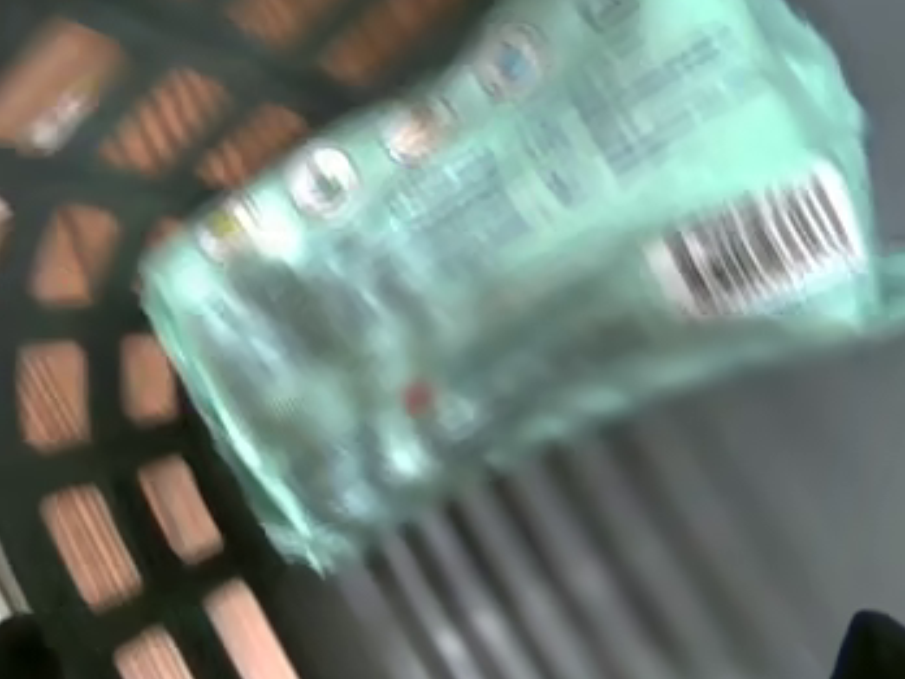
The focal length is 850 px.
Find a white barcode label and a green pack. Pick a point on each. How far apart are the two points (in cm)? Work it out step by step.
White barcode label: at (773, 245), depth ≈ 12.3 cm
Green pack: at (560, 238), depth ≈ 13.3 cm
Difference across the image ≈ 2.9 cm
Depth difference = 13.3 − 12.3 = 1.0 cm
Distance = √(difference across the image² + depth difference²) = √(2.9² + 1.0²) = 3.1 cm
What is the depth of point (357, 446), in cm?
14.7
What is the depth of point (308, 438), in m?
0.149
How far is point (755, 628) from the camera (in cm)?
15.2
